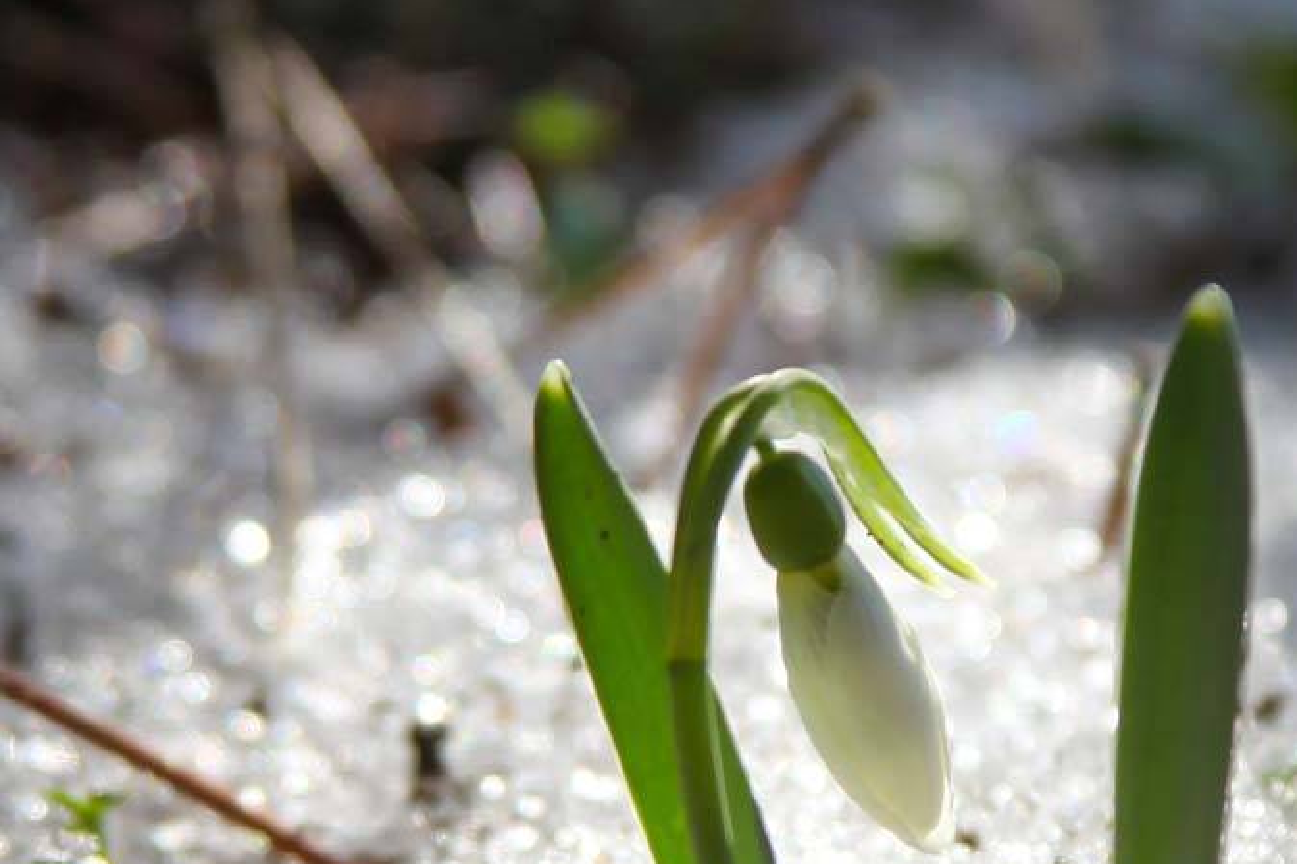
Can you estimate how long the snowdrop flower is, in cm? 2.6
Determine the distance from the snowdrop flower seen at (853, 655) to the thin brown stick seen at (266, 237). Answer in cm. 18.8
